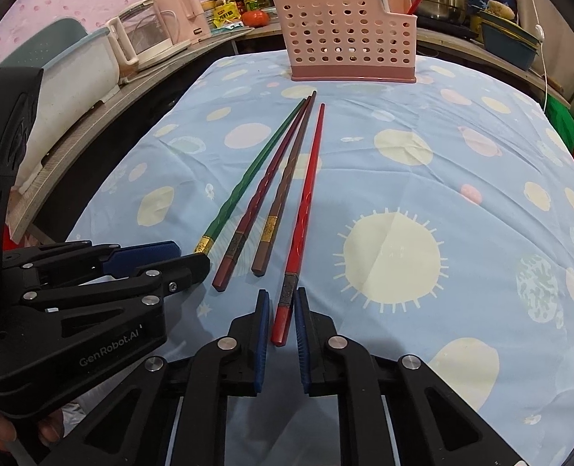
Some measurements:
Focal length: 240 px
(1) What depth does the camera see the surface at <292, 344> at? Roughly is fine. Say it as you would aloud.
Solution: eleven centimetres
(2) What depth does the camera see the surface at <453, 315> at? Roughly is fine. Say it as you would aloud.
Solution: ten centimetres
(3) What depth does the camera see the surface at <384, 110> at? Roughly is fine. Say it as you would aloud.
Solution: twenty-two centimetres
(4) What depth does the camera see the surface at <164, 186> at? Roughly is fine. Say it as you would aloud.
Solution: twenty-one centimetres
